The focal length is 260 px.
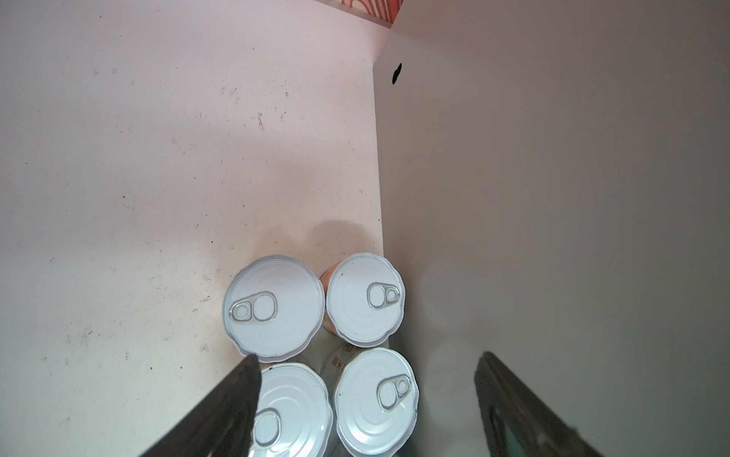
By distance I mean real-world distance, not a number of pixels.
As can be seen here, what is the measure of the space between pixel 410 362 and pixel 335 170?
0.21 m

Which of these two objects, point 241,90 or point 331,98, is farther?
point 331,98

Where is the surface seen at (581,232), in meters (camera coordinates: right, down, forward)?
(0.103, 0.004, 0.123)

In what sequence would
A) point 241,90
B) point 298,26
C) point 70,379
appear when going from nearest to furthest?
1. point 70,379
2. point 241,90
3. point 298,26

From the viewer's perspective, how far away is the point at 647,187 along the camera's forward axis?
103 millimetres

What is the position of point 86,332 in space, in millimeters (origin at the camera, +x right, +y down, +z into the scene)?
(-220, 79, 200)

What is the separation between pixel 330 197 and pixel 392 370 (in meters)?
0.18

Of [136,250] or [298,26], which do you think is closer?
[136,250]

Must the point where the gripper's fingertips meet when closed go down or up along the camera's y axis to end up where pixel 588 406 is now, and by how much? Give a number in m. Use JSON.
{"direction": "down", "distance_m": 0.027}

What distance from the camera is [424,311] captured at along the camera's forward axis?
0.751 ft

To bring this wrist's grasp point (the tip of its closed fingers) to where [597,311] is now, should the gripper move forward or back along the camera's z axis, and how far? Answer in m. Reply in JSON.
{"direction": "forward", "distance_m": 0.021}

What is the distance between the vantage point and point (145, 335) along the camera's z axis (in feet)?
0.69

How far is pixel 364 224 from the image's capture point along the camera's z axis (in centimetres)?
31.0

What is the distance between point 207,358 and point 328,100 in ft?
0.98

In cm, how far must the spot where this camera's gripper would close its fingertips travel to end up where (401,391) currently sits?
14.9

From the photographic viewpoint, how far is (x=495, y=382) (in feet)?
0.27

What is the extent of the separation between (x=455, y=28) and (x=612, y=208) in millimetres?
178

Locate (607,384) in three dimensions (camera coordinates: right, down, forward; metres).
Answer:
(0.105, 0.065, 0.111)

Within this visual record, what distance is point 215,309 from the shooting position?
0.768ft

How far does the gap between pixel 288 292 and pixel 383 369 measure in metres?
0.10

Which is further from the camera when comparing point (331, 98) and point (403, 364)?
point (331, 98)

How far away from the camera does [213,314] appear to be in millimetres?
232

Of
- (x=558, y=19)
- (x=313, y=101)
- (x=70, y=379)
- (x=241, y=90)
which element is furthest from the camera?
(x=313, y=101)

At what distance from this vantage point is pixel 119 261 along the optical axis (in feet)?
0.71

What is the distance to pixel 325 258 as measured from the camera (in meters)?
0.28

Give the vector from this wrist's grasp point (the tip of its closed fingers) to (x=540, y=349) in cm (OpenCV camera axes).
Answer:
(9.4, 1.2, 4.3)

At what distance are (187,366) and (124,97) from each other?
24.8 cm
